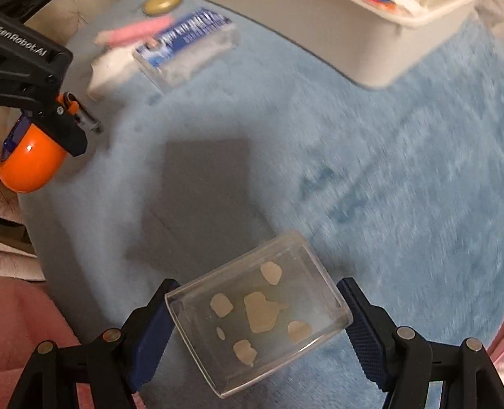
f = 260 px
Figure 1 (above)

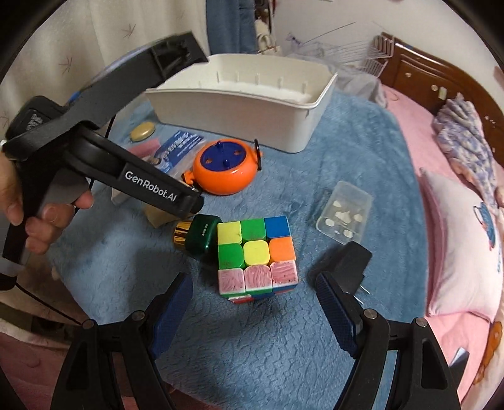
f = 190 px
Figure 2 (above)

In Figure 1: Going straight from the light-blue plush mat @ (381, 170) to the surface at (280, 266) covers 4.4 in.
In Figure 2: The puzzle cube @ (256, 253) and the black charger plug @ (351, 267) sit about 3.5 in from each other.
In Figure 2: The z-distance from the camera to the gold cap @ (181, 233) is 6.7 in.
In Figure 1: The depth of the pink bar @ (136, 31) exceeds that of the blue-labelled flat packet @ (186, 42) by 1.6 in.
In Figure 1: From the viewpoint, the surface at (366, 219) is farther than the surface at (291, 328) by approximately 2.6 in.
